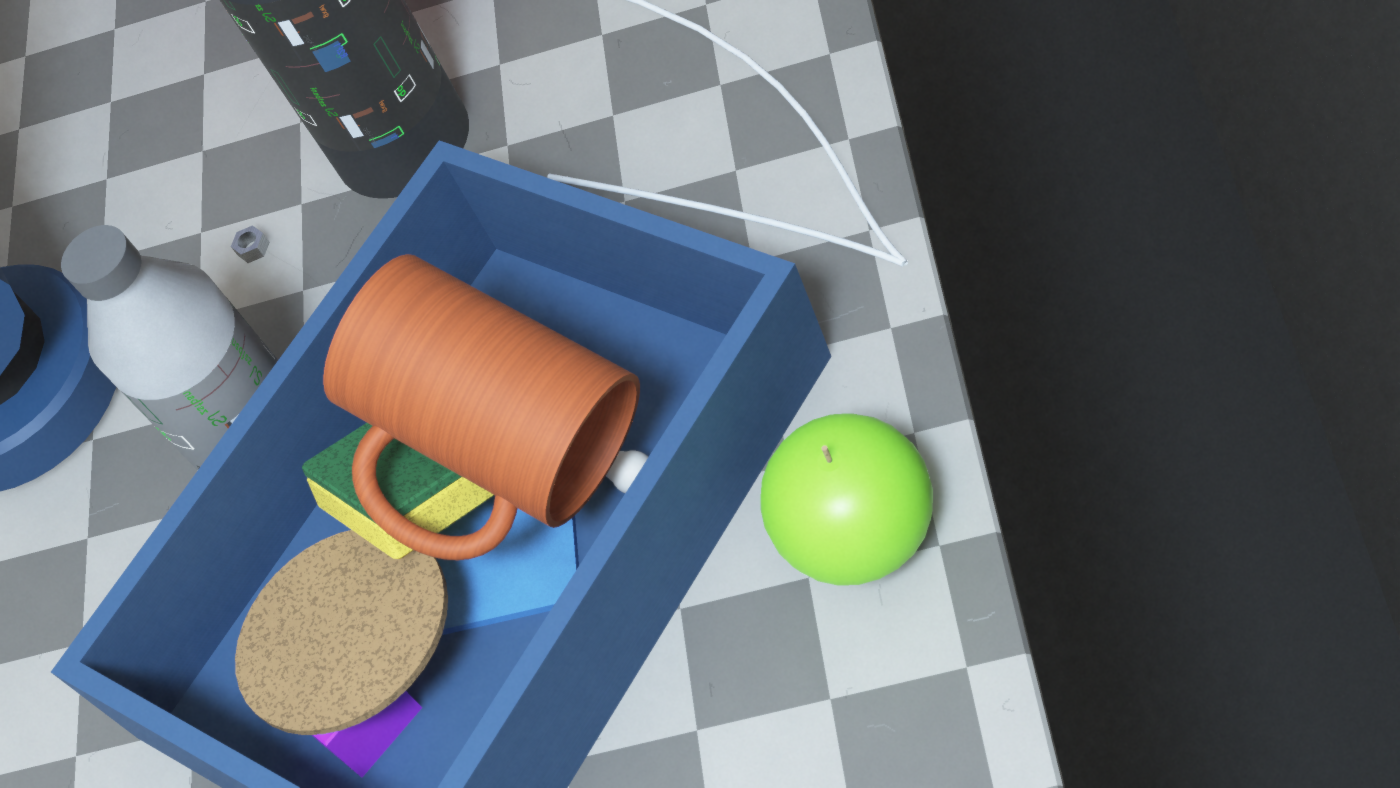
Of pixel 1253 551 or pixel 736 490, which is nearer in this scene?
pixel 736 490

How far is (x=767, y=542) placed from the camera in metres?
0.872

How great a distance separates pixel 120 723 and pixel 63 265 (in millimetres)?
205

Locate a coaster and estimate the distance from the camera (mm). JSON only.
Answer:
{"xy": [339, 634], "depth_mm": 849}

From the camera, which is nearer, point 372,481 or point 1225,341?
point 372,481

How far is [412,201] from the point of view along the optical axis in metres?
0.930

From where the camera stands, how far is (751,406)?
0.863 m

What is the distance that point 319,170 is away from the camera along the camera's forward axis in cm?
106.3

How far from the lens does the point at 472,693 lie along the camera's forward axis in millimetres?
868

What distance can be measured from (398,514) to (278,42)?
0.251 metres

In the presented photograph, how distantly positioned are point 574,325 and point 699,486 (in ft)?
0.481

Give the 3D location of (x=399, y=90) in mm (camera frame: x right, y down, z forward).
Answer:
(-148, -150, 985)

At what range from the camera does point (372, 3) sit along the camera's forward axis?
3.107ft

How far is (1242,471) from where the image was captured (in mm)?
1578

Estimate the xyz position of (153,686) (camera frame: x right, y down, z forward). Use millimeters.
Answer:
(-244, 130, 889)

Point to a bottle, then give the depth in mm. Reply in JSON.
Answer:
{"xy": [166, 339], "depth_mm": 856}

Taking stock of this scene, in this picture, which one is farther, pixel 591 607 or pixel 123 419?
pixel 123 419

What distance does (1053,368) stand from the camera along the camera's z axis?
65.88 inches

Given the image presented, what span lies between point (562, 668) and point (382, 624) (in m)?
0.092
